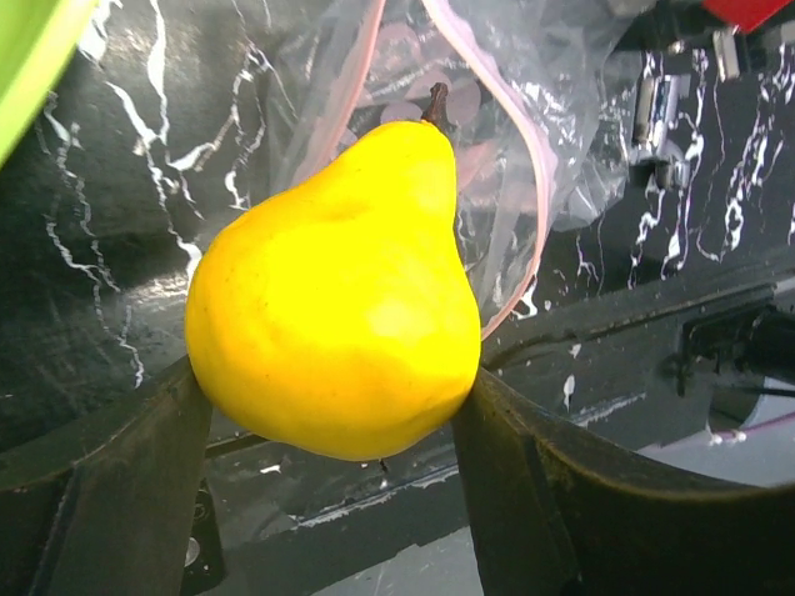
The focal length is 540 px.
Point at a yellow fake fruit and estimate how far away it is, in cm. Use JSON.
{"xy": [335, 321], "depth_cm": 10.7}
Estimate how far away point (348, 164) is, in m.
0.13
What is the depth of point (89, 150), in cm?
23.9
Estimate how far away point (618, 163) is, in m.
0.37
